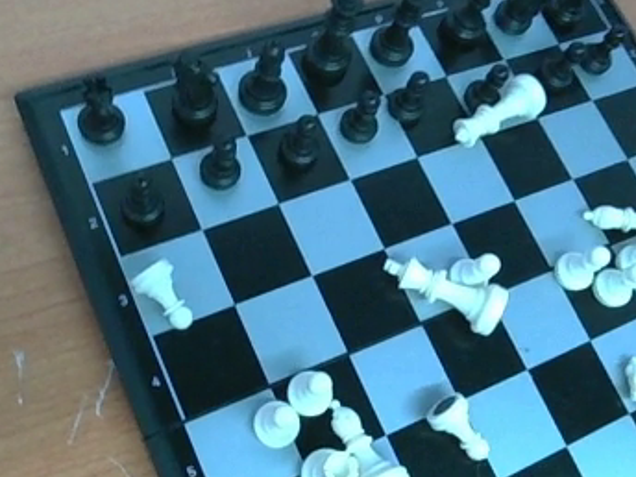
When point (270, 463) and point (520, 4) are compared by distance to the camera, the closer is point (270, 463).
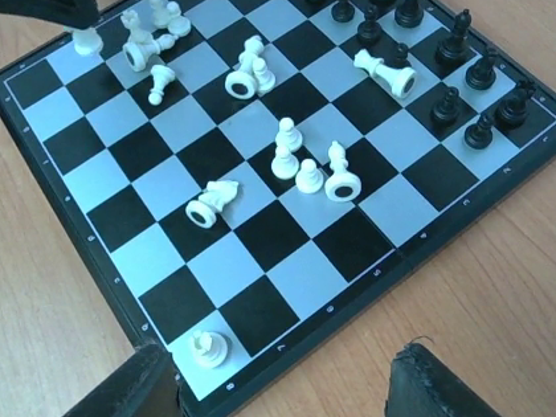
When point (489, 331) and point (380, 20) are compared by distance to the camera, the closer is point (489, 331).
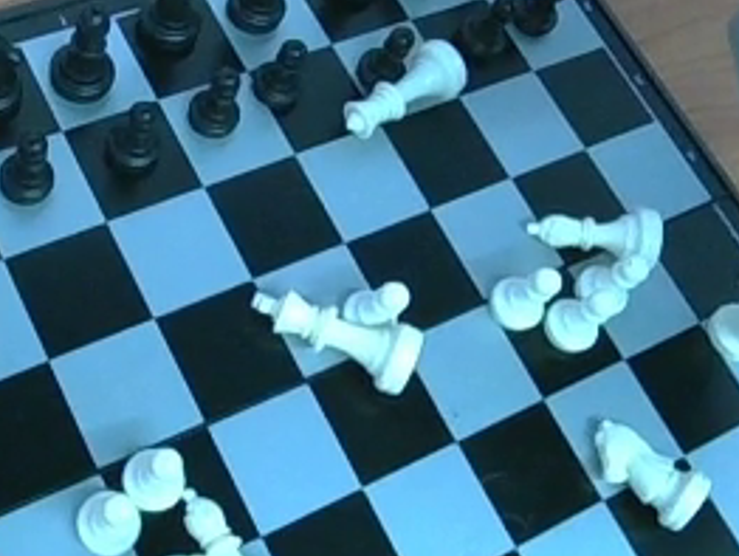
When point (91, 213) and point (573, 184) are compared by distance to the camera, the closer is point (91, 213).
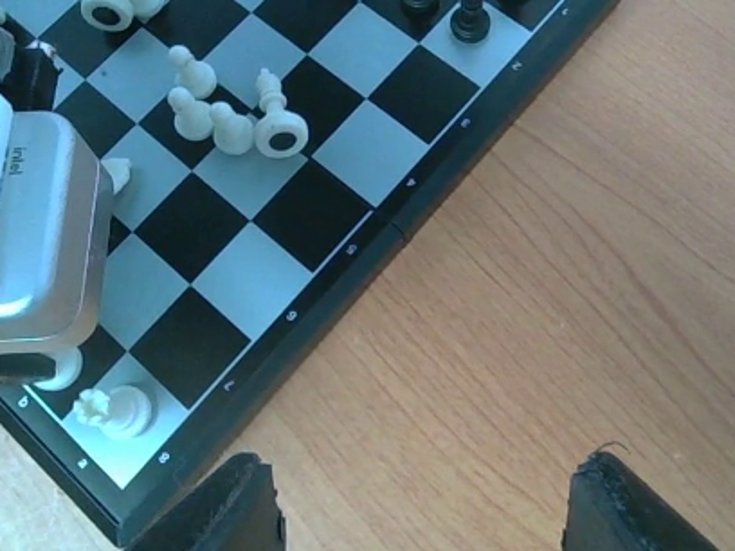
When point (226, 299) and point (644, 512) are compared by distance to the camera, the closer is point (644, 512).
